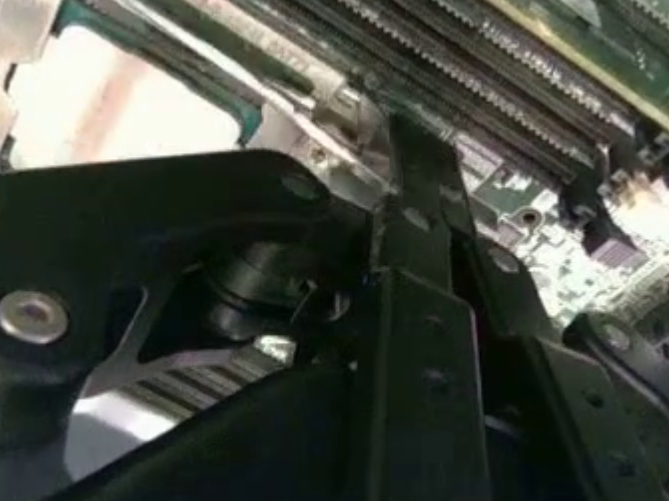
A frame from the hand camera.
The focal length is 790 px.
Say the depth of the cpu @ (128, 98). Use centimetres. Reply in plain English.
The cpu @ (128, 98) sits 15.4 centimeters from the camera.

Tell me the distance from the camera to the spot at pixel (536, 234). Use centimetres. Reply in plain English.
Along the camera's viewing axis, the spot at pixel (536, 234) is 17.0 centimeters out.

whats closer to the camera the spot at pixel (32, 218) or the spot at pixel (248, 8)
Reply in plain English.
When the spot at pixel (32, 218) and the spot at pixel (248, 8) are compared by distance to the camera, the closer is the spot at pixel (32, 218).

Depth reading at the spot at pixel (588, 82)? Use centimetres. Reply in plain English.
The camera's distance to the spot at pixel (588, 82) comes out to 13.9 centimeters.

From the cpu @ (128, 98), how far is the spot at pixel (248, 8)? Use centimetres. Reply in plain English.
The 3D distance between the cpu @ (128, 98) and the spot at pixel (248, 8) comes to 3.0 centimeters.

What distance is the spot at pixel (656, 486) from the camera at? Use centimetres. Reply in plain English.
As far as I can tell, the spot at pixel (656, 486) is 8.3 centimeters from the camera.

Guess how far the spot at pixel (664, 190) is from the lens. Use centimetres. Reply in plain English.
Relative to the camera, the spot at pixel (664, 190) sits at a depth of 13.9 centimeters.

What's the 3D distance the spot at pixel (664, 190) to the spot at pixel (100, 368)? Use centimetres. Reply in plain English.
A string stretched from the spot at pixel (664, 190) to the spot at pixel (100, 368) would measure 10.1 centimeters.

